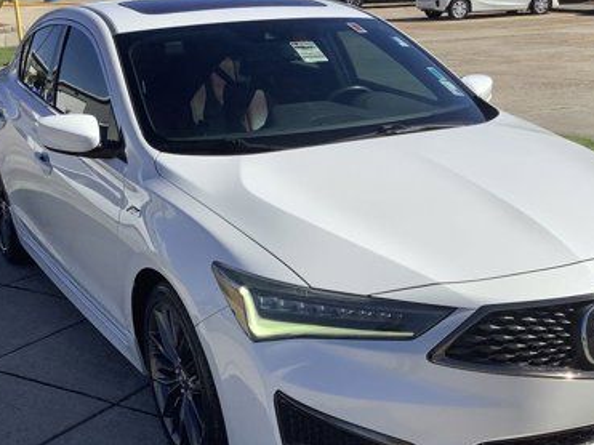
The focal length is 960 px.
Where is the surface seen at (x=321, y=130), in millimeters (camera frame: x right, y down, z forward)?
(102, -387, 4061)

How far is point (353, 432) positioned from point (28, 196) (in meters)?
3.11

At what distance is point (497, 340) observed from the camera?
110 inches

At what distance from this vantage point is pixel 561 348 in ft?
9.25

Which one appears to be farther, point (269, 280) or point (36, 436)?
point (36, 436)

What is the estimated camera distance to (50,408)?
425 centimetres

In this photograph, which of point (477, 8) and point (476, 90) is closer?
point (476, 90)

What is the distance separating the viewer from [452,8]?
27616mm

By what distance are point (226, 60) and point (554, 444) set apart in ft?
7.53

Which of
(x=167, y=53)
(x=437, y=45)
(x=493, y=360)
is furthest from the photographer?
(x=437, y=45)

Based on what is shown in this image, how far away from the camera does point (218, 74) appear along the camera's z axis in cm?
424

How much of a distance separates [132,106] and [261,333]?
1487mm

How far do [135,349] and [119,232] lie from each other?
480mm

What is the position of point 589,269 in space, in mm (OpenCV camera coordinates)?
(901, 145, 2910)

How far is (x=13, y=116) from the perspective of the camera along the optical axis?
5599mm

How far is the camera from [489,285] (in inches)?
111

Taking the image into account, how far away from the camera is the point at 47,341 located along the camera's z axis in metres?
5.01

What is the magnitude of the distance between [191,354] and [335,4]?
99.5 inches

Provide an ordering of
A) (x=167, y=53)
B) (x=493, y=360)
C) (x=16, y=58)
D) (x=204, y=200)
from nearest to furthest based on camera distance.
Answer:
(x=493, y=360)
(x=204, y=200)
(x=167, y=53)
(x=16, y=58)

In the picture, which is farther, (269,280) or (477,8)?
(477,8)

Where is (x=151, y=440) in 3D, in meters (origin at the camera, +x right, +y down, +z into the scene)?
(-0.60, 0.90, 3.91)

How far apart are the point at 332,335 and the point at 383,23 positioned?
8.79 ft

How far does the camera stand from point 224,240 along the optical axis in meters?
3.18
